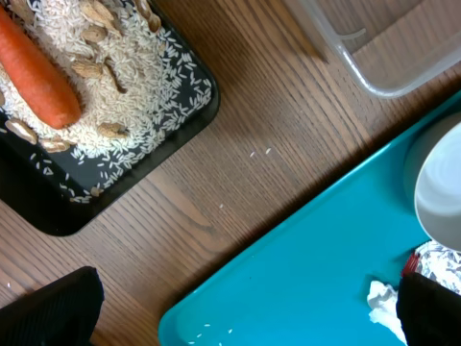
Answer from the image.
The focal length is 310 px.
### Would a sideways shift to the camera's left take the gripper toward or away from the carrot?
Toward

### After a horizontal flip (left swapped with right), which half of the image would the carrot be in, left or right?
Right

